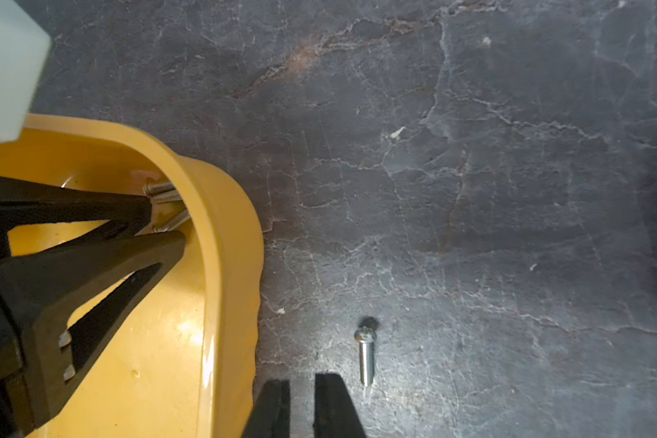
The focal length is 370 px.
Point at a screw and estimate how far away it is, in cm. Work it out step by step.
Position in the image: (367, 335)
Edge pixels: (365, 326), (365, 386)
Size in the image = 386 - 326 = 60 px
True size ≈ 2.7 cm
Depth = focal length * true size / size in the image = 370 * 2.7 / 60 = 16.7 cm
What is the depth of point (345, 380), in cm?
17.3
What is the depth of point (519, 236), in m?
0.15
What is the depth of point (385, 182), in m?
0.17
